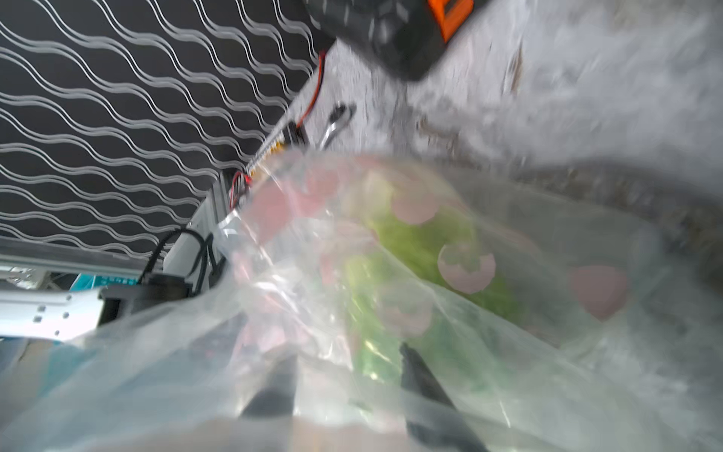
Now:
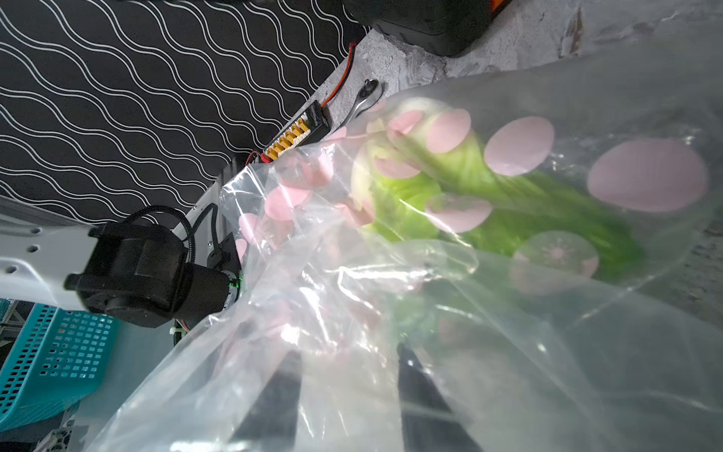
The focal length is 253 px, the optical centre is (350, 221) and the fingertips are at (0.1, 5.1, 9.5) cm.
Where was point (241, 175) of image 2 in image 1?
[231, 216]
